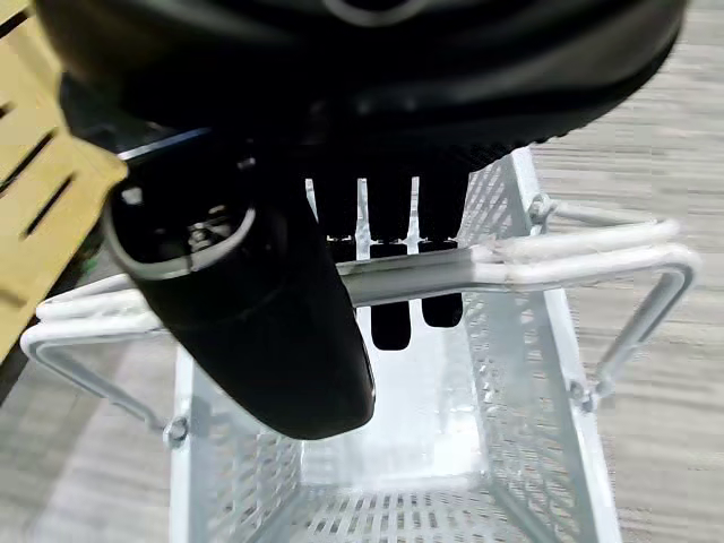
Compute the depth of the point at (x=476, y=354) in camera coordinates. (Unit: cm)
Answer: 34.6 cm.
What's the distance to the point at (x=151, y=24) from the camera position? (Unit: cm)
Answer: 4.1 cm.
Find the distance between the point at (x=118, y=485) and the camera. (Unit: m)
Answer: 0.623 m.
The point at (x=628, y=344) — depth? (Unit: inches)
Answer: 6.2 in.
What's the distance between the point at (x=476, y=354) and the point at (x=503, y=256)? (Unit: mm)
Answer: 273 mm.
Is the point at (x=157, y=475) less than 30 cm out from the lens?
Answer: No.
